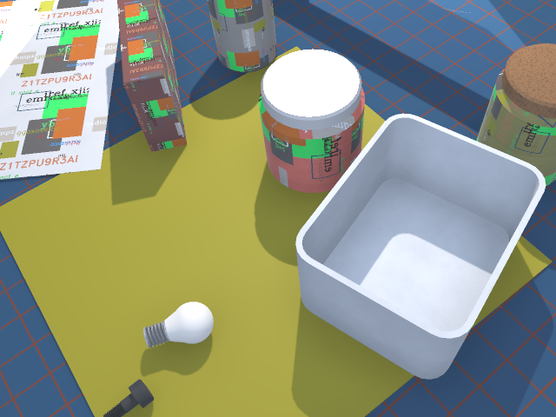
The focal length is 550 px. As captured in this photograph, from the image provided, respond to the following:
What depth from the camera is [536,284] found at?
44.1 cm

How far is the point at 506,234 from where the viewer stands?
1.516 ft

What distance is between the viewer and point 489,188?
0.442 m

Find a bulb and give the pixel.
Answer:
(182, 326)

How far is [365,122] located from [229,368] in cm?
27.7

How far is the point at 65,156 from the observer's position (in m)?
0.555

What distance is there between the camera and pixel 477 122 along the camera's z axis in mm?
541

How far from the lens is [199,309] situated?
0.418 meters

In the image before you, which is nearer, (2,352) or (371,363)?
(371,363)

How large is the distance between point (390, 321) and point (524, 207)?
0.507ft

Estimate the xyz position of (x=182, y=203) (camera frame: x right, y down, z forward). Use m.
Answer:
(-0.089, -0.004, 0.511)

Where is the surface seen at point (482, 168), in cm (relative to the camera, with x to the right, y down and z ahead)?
(16.2, -3.1, 43.1)

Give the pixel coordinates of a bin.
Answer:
(415, 241)

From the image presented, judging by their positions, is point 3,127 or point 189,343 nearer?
point 189,343

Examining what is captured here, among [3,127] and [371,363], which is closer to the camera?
[371,363]

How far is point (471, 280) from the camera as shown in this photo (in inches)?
17.38

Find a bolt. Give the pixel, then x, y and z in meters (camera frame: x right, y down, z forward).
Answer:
[132, 400], at (-0.105, 0.139, 0.399)

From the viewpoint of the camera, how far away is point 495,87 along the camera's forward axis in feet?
1.463

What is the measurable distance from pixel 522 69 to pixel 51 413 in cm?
44.8

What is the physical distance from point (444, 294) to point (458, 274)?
0.022 m
